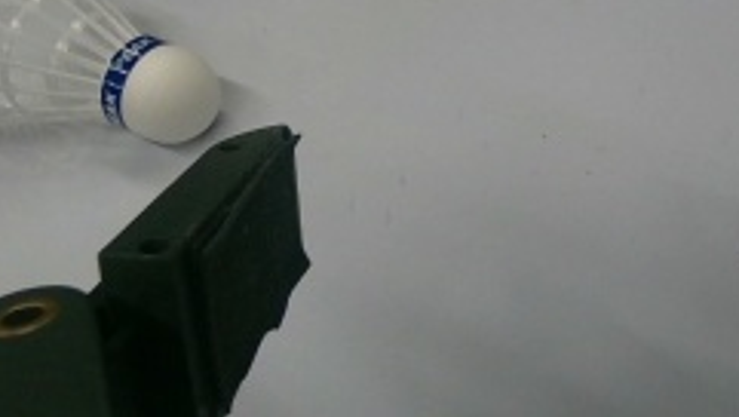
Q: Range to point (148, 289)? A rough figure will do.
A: 68 mm
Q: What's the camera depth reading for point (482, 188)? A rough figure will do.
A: 149 mm
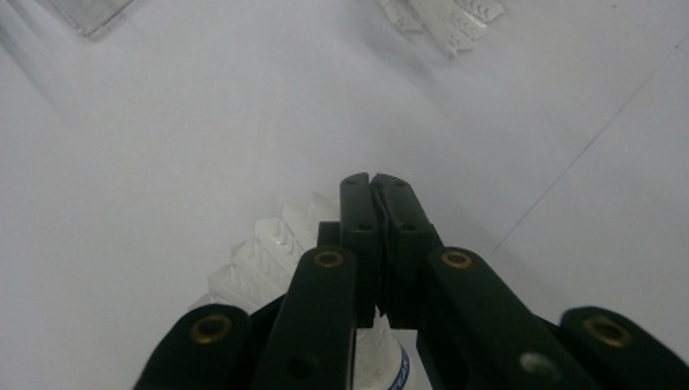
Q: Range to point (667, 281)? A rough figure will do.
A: 144 mm
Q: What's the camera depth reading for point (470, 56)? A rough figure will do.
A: 179 mm
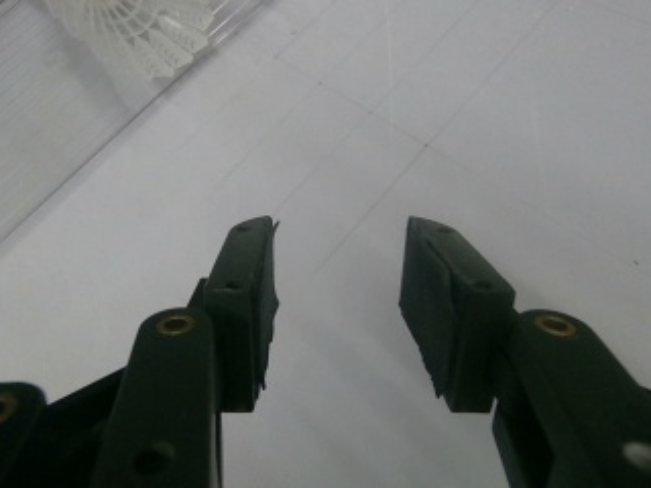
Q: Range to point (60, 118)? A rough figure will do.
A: 223 mm
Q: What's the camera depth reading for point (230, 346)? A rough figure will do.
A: 77 mm
